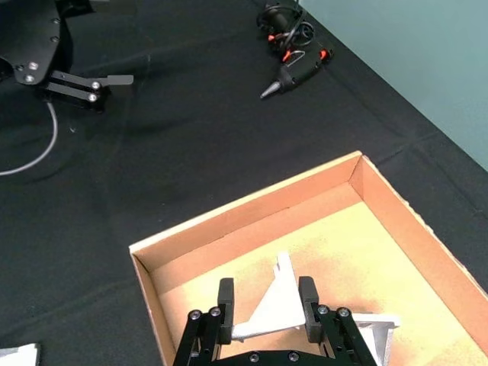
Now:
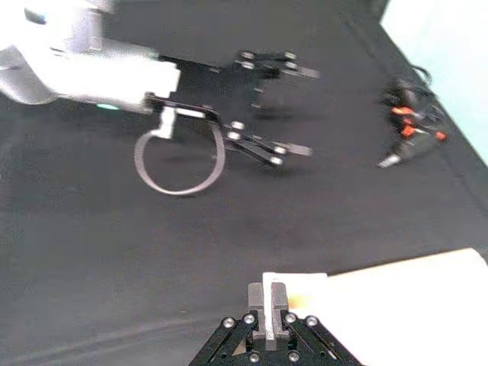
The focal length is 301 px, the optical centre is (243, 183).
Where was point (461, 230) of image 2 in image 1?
[358, 141]
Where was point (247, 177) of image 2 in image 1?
[112, 142]
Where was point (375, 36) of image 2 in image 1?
out of view
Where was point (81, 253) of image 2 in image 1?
out of view
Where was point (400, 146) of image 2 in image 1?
[280, 72]
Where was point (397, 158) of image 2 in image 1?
[277, 85]
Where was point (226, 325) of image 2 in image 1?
on the gripper
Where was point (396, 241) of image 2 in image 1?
[288, 168]
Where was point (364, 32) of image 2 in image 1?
out of view
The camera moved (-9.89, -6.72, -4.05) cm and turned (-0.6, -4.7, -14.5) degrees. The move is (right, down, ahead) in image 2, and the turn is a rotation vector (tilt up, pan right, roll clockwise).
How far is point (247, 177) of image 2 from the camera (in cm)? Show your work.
Match in image 1: (112, 142)
Lens distortion: small
Corrected for the turn = (112, 142) rotated by (0.6, 4.7, 14.5) degrees = (154, 112)
Parallax in x = 154 − 247 = -93 px
Pixels from centre = 154 − 243 = -89 px
Depth = (focal length × move right − pixels from centre × move ahead) ÷ parallax = (301 × (-9.89) − (-89) × (-4.05)) ÷ (-93) = (-2976.89 − 360.45) ÷ (-93) = -3337.34 ÷ (-93) = 35.9 cm
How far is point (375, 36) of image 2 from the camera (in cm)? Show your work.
Match in image 1: out of view, so can't triangulate
Depth ≈ 54.6 cm
